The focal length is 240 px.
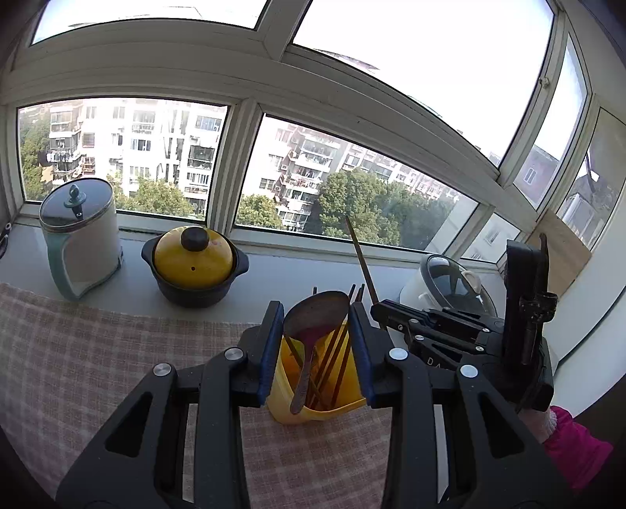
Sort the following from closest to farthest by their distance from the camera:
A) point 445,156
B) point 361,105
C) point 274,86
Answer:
point 274,86 < point 361,105 < point 445,156

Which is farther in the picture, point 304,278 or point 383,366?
point 304,278

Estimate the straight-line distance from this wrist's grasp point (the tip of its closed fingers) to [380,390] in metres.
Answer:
0.071

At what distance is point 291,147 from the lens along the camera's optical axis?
486mm

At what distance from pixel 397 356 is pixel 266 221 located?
1.831ft

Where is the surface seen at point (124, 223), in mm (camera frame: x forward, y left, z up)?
(439, 448, 57)

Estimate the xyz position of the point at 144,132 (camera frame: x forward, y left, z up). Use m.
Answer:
(0.361, 0.346, 0.235)

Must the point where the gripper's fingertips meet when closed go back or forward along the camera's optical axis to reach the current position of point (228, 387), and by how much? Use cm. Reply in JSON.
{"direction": "back", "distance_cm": 7.1}

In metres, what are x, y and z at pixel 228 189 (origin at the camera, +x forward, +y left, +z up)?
(0.468, 0.177, 0.120)

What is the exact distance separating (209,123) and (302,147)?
0.205 m

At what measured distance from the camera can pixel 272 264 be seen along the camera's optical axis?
1.867ft

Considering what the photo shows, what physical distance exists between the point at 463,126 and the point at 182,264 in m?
0.798

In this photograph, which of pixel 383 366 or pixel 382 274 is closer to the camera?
pixel 383 366

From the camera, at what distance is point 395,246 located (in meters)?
0.814

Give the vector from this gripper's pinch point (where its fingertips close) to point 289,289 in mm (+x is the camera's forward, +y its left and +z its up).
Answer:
(394, 54, -58)

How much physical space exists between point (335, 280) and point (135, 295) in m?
0.462

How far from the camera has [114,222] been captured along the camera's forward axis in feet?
1.093

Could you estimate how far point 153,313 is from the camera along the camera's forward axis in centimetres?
34.6

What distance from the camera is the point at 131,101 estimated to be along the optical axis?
0.305m

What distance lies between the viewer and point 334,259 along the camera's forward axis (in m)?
0.678

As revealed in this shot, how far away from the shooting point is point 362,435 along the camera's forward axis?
30.7 cm

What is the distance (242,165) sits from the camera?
44.8 centimetres

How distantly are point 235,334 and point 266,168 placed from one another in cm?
34.7

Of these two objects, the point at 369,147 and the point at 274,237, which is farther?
the point at 274,237

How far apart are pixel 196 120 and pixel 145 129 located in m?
0.116

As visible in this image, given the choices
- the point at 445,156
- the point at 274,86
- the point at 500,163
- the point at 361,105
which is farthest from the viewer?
the point at 500,163

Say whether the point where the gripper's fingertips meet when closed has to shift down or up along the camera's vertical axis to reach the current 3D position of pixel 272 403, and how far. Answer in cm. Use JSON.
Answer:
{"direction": "down", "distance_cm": 18.3}
